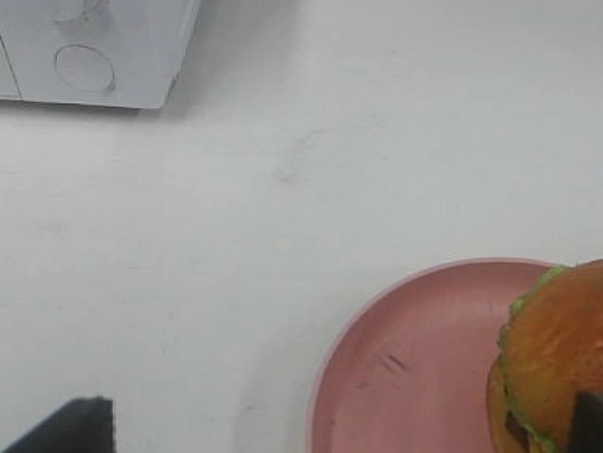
How far off is the spot at pixel x=124, y=67 from whoever took this picture?
A) 109 cm
B) 34 cm
C) 74 cm
D) 50 cm
-> D
The spot at pixel x=495, y=226 vs the plate located at x=391, y=436: is the first one nearer the camera?
A) Yes
B) No
-> B
Tell me the distance from the camera to the spot at pixel x=224, y=167.
A) 113 cm
B) 51 cm
C) 248 cm
D) 546 cm
-> B
